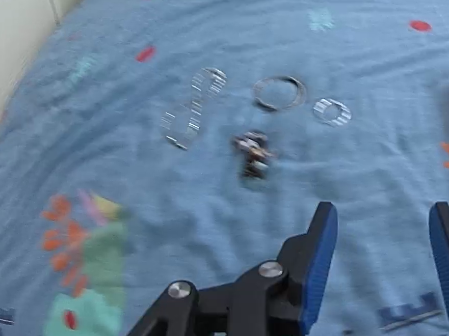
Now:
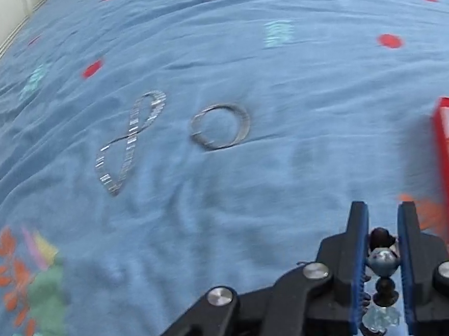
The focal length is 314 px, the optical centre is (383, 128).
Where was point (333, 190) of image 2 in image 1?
[384, 139]
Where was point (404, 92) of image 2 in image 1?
[436, 65]
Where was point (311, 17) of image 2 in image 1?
[347, 7]
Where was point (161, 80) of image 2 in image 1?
[217, 59]
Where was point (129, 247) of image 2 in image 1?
[197, 195]
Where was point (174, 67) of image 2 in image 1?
[228, 49]
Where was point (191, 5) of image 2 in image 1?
out of view
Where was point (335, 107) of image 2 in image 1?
[379, 77]
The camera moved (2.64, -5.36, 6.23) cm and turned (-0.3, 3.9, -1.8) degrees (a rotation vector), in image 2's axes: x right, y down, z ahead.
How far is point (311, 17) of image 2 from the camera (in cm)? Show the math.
Same point in image 1: (347, 7)
Lens distortion: too large to triangulate
Estimated depth ≈ 56.9 cm
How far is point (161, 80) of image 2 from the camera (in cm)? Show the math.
Same point in image 1: (217, 59)
Lens distortion: too large to triangulate
Estimated depth ≈ 36.8 cm
